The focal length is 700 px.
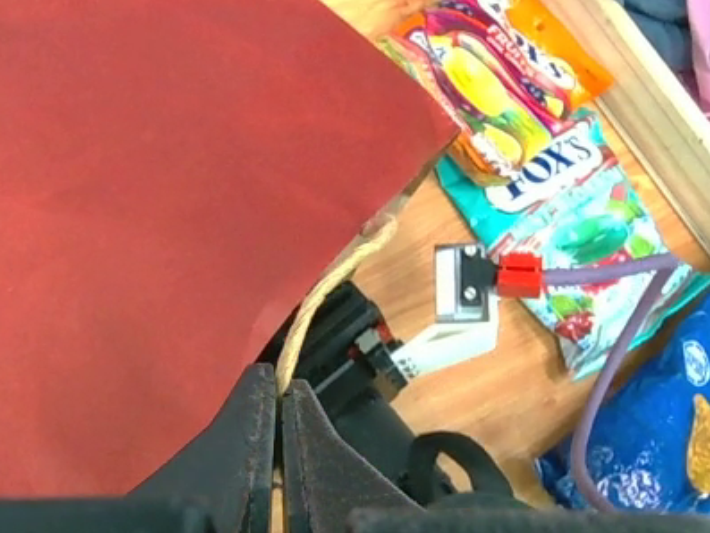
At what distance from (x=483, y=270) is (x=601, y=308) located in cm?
19.0

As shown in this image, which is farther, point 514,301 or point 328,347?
point 514,301

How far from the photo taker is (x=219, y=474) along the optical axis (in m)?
0.085

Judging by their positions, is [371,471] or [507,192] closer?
[371,471]

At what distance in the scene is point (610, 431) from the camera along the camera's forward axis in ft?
1.449

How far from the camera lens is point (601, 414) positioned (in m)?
0.453

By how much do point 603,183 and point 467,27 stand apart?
0.141 meters

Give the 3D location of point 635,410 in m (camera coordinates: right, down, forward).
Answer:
(0.174, 0.090, 0.449)

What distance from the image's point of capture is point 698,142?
1.664ft

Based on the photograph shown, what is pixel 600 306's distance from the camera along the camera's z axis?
474mm

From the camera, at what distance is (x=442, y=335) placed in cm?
31.4

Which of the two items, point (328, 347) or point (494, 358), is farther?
point (494, 358)

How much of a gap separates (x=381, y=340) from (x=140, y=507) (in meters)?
0.256

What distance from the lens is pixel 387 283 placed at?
1.482 ft

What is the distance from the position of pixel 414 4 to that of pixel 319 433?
0.469 metres

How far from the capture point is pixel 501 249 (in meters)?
0.474

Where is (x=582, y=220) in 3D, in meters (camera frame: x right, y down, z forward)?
(0.150, -0.030, 0.487)

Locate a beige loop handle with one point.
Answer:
(306, 304)
